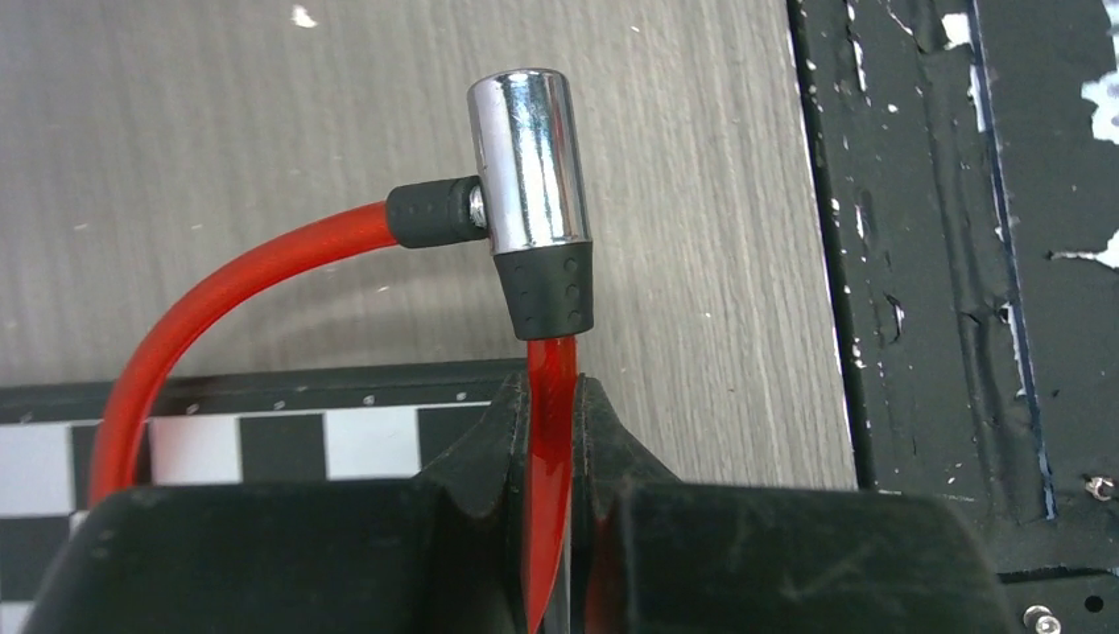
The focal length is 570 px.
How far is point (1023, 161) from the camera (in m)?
0.208
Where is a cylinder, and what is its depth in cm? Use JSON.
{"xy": [523, 118], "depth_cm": 12.4}
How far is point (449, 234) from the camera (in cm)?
14.5
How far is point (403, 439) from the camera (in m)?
0.213
